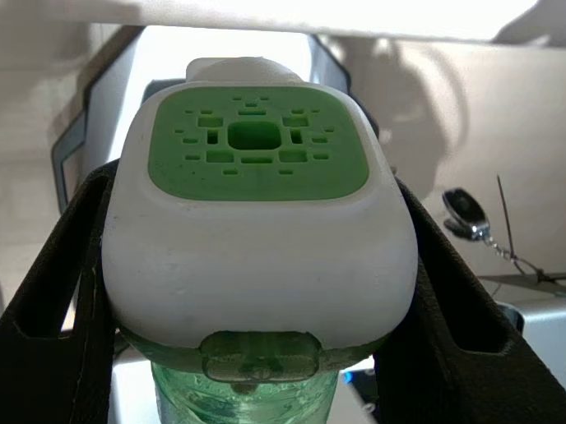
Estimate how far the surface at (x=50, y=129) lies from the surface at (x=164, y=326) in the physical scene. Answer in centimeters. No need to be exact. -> 114
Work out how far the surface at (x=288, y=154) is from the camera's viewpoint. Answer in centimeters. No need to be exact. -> 9
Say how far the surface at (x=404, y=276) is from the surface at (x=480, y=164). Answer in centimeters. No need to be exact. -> 144
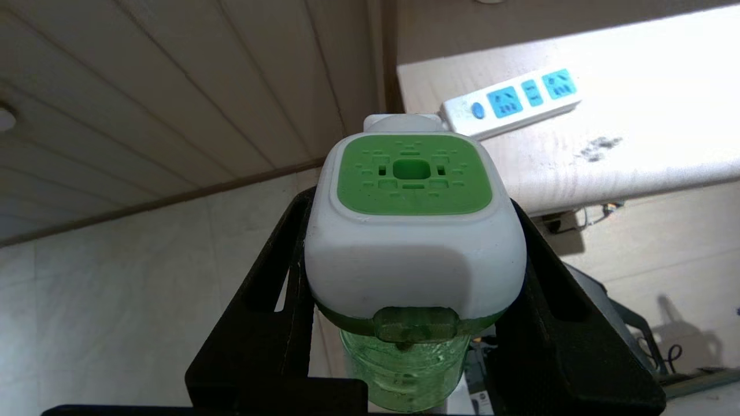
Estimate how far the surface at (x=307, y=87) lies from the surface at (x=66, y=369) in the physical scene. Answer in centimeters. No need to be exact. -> 123
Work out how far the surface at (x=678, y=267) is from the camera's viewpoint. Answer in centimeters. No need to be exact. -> 115
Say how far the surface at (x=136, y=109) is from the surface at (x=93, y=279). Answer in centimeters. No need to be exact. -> 82
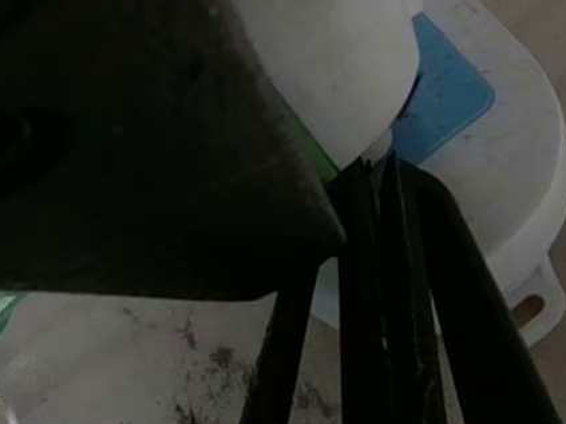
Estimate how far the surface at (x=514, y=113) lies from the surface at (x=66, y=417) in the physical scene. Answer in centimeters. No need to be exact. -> 10
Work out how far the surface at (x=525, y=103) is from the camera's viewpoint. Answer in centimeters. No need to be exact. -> 13
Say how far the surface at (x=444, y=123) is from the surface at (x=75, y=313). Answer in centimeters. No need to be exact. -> 9
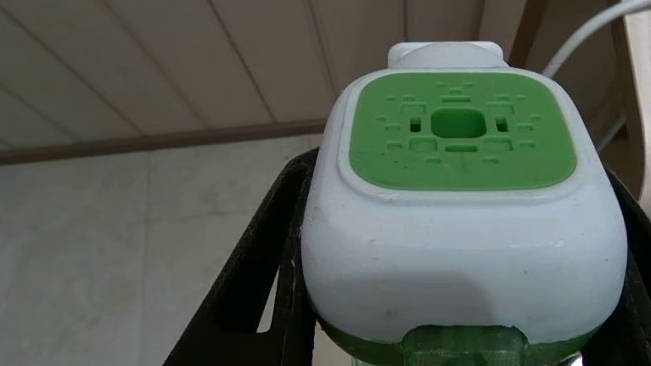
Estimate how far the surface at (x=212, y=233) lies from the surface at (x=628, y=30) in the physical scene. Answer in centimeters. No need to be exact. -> 90
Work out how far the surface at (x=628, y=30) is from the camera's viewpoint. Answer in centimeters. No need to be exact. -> 27
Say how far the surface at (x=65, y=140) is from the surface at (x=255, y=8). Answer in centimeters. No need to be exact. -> 56
